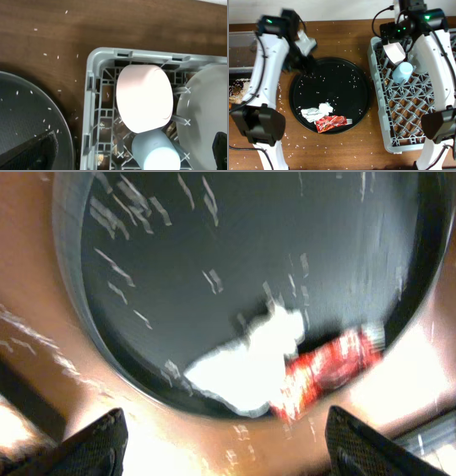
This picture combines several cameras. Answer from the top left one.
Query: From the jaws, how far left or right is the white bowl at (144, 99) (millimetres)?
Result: 16 mm to the right
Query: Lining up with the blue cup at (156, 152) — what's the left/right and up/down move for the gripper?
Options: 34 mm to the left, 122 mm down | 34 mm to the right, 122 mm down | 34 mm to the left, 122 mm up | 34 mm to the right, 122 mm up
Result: 34 mm to the right, 122 mm down
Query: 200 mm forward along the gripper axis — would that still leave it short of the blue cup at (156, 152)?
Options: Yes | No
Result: No
